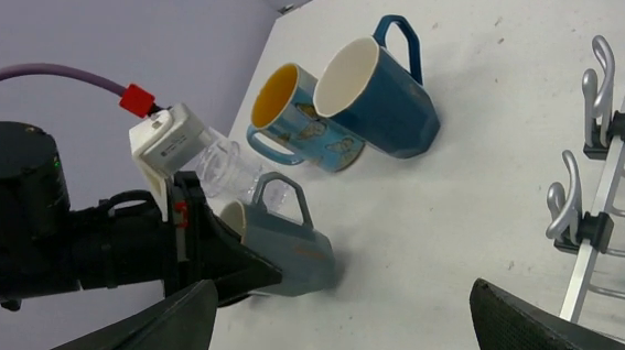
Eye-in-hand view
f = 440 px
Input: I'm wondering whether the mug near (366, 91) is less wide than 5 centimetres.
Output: No.
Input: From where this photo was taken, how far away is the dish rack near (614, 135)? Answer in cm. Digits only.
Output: 24.0
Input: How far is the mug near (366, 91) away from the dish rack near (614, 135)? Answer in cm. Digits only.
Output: 19.1
